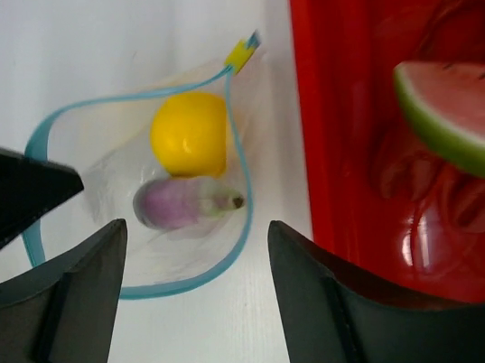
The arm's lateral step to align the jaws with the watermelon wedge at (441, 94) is 13.7 centimeters right.
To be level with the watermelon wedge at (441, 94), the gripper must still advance 8.3 centimeters.
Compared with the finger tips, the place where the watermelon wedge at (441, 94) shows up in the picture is higher.
